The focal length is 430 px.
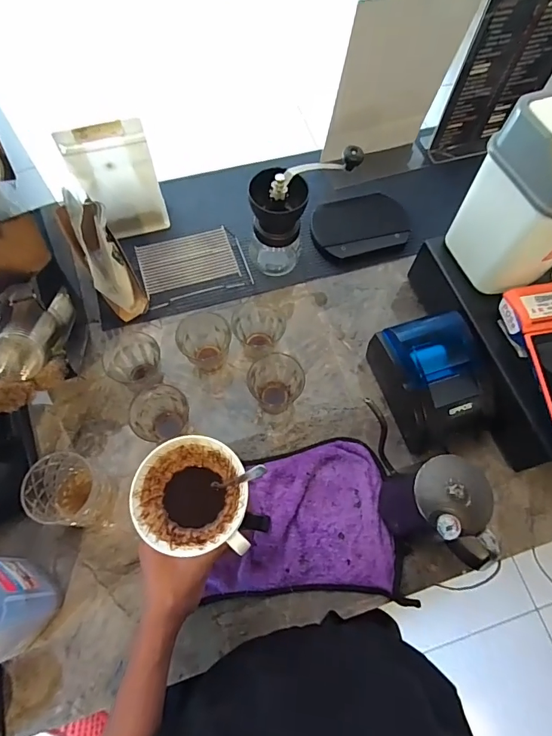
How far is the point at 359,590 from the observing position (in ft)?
1.818

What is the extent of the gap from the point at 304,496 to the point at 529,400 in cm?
32.4

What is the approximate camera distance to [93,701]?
49.8 centimetres

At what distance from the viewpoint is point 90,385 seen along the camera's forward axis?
658mm

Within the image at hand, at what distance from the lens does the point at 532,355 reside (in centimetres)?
54.7

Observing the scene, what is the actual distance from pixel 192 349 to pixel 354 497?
1.084 ft

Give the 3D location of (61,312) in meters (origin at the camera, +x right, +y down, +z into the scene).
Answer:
(-0.303, -0.079, 0.604)

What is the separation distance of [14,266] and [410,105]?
0.743m

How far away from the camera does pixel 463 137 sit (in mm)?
839

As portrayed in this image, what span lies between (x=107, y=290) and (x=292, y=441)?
1.234 ft

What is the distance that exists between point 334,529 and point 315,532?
0.027m

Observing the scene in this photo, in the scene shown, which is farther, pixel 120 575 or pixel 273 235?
pixel 273 235

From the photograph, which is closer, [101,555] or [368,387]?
[101,555]

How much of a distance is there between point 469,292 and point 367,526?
1.207ft

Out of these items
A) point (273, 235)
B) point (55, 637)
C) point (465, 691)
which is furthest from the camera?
point (465, 691)

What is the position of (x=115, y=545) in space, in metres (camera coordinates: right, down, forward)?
(-0.214, 0.237, 0.571)

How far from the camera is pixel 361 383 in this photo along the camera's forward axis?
0.679 m

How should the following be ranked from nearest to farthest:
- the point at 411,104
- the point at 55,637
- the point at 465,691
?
the point at 55,637 → the point at 411,104 → the point at 465,691

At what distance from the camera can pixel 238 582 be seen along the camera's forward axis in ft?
1.799

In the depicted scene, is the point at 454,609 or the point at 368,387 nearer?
the point at 368,387

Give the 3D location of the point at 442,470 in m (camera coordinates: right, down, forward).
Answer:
(0.191, 0.117, 0.488)

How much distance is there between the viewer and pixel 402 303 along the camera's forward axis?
818mm

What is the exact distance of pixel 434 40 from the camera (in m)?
0.721
